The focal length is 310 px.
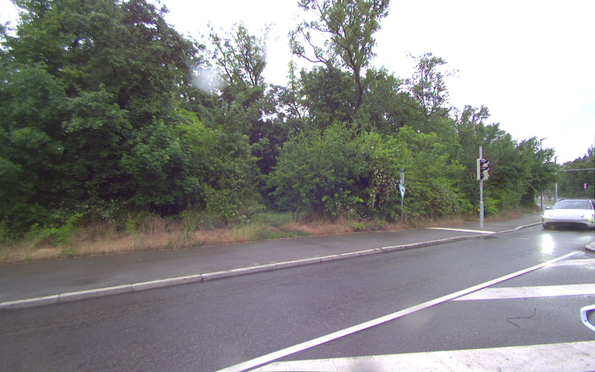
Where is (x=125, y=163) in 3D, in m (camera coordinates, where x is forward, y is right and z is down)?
(9.60, -5.47, -0.74)

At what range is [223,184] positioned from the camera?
40.8ft

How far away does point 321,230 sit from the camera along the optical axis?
12.7m

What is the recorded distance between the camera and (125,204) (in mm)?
11080

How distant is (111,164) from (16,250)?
3358mm

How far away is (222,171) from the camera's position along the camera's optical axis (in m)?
12.3

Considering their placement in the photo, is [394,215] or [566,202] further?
[566,202]

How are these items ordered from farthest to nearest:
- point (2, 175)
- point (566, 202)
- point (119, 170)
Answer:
point (566, 202)
point (119, 170)
point (2, 175)

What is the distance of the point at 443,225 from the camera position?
50.0 feet

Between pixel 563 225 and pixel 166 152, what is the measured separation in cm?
1790

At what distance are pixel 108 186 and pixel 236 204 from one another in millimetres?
4550

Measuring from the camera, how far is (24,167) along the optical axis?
925 cm

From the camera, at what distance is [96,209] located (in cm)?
1029

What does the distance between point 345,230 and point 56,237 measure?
389 inches

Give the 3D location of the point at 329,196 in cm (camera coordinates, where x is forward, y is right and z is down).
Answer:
(1412, 137, 36)

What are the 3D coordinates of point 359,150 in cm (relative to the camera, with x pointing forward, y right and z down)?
(1379, 270, -164)

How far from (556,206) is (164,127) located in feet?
60.5

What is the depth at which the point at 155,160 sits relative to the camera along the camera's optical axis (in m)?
9.87

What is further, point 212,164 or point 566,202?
point 566,202

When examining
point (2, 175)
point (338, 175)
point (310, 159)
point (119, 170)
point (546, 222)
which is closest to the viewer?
point (2, 175)

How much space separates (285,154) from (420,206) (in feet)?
27.8

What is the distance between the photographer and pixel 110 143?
948cm

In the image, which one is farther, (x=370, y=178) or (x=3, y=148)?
(x=370, y=178)
